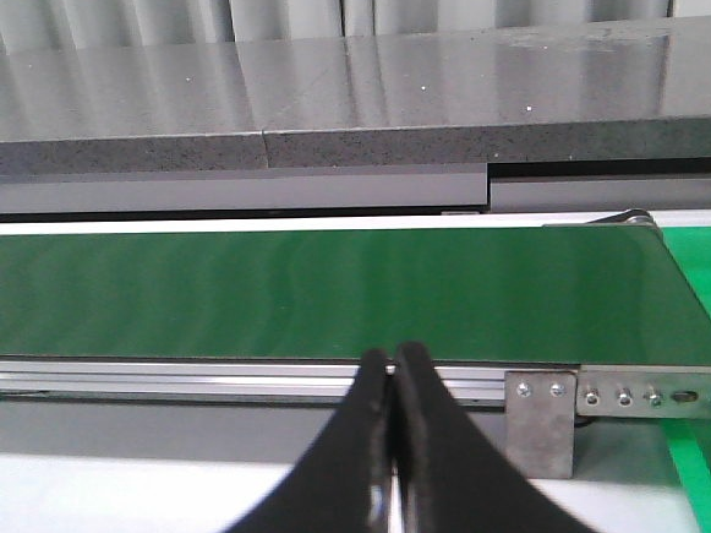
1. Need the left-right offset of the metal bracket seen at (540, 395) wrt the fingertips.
Should be 7.0 centimetres to the right.
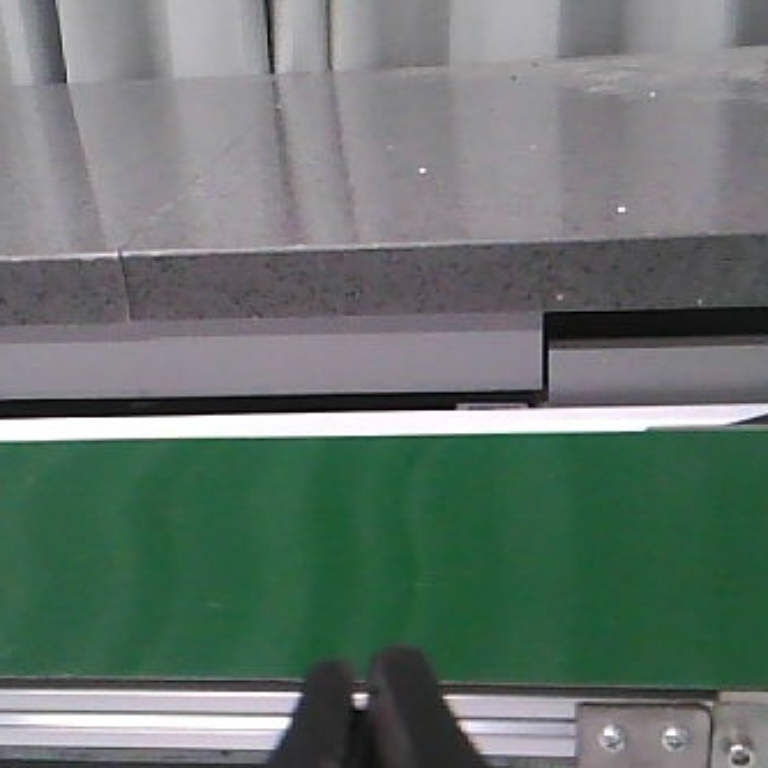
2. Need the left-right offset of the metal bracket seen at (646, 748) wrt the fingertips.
Should be 7.1 centimetres to the right.
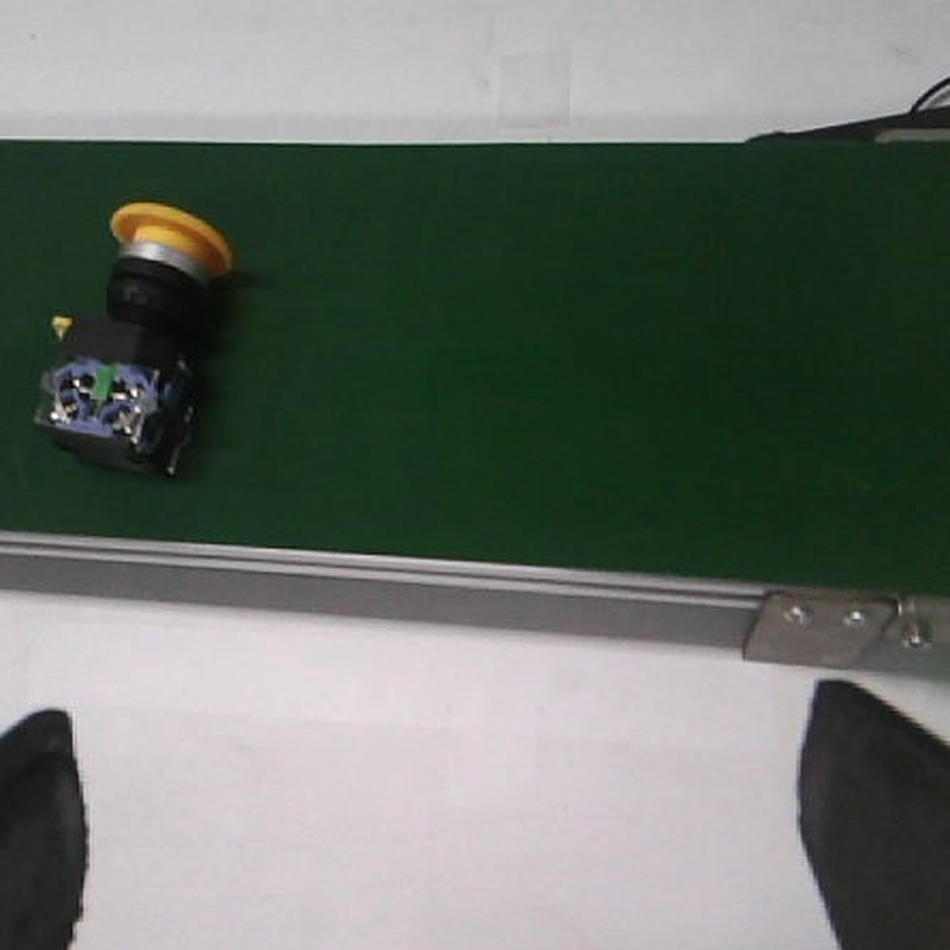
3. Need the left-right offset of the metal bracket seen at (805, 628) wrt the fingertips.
Should be 10.2 centimetres to the right.
